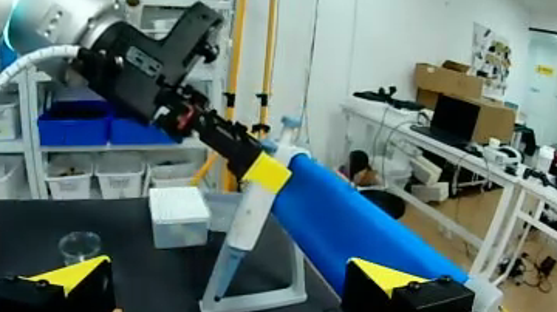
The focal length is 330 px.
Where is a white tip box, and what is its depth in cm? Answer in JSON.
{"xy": [181, 215], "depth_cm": 58.2}
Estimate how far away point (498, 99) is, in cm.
354.2
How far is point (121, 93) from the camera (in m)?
0.25
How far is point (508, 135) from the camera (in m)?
2.55
